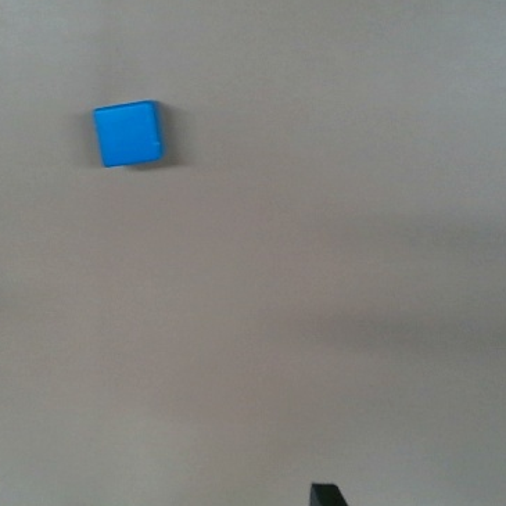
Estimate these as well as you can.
In the real world, how wide is the blue block located at (129, 135)? (in centimetres) Reply in plain English. Best guess: 5.4 cm.
Estimate depth: the blue block located at (129, 135). (in centimetres) Reply in plain English. The camera is 45.9 cm from the blue block located at (129, 135).
